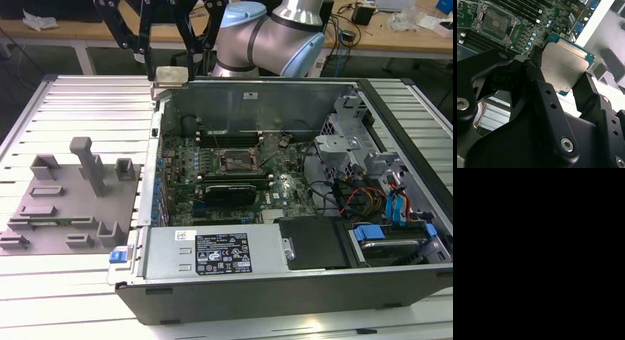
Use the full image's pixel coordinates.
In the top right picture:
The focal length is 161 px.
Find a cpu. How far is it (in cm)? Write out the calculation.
Position in the image: (565, 67)
Edges: (542, 54), (580, 76)
Apparent span = √((580 − 542)² + (76 − 54)²) = 44 px
Actual span ≈ 4.1 cm
Depth = focal length × actual span / apparent span = 161 × 4.1 / 44 = 15.0 cm
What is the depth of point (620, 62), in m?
0.350
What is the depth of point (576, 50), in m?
0.138
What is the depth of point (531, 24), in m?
0.387
